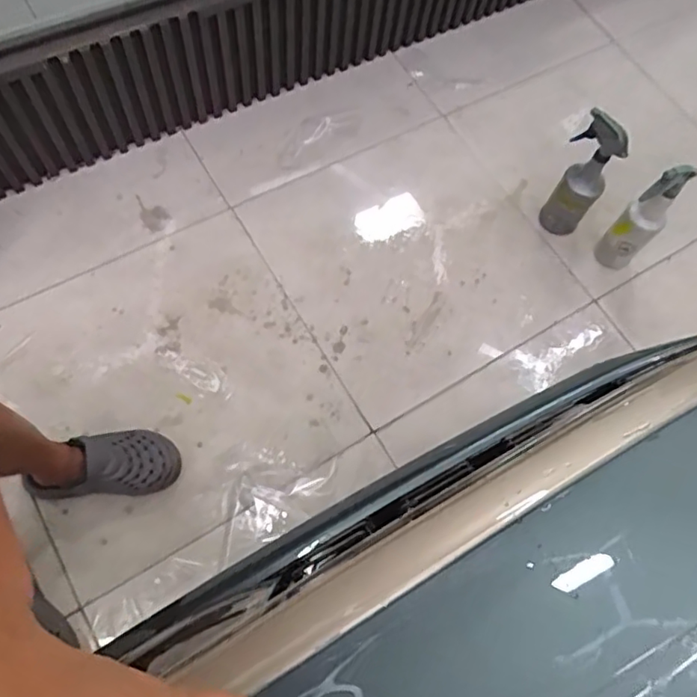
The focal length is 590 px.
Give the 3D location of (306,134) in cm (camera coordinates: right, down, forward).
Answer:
(-11.3, -58.0, 158.9)

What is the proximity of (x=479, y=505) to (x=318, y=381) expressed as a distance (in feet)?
3.10

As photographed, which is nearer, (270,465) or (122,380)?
(270,465)

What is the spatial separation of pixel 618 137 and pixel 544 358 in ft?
1.55

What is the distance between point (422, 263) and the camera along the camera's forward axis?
1.36 m

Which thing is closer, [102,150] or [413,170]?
[102,150]

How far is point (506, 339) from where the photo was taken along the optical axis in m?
1.29

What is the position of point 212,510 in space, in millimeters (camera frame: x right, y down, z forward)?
(-254, 301, 1089)

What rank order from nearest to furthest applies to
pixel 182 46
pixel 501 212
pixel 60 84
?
pixel 60 84 → pixel 182 46 → pixel 501 212

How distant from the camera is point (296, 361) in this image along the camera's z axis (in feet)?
4.07

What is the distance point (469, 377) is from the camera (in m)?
1.23

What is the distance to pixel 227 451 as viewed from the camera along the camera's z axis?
113.6 cm

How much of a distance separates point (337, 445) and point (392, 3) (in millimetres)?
1462

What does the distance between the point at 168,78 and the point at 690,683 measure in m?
1.45

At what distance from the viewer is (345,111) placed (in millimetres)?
1628

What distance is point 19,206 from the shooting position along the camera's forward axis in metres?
1.35

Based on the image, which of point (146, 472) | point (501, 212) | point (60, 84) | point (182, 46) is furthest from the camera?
point (501, 212)

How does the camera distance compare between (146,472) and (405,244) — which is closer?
(146,472)

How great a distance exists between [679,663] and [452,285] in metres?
1.17

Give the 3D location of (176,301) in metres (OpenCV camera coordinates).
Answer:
(-0.379, -0.103, 1.285)

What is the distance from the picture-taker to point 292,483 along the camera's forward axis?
1.10 metres

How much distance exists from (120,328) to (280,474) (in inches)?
18.76

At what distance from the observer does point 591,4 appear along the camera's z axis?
1698 millimetres
